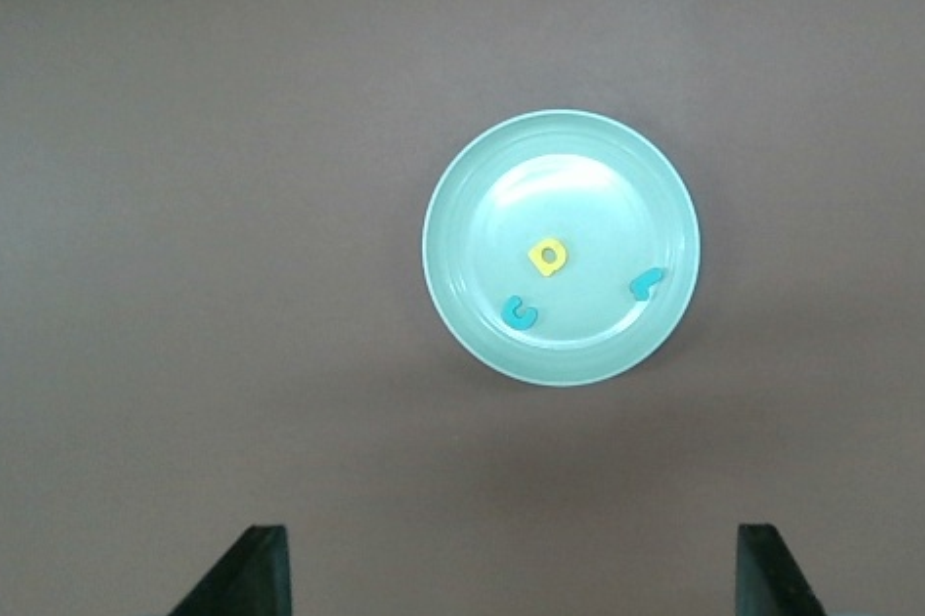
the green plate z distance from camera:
56.1cm
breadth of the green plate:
19.7cm
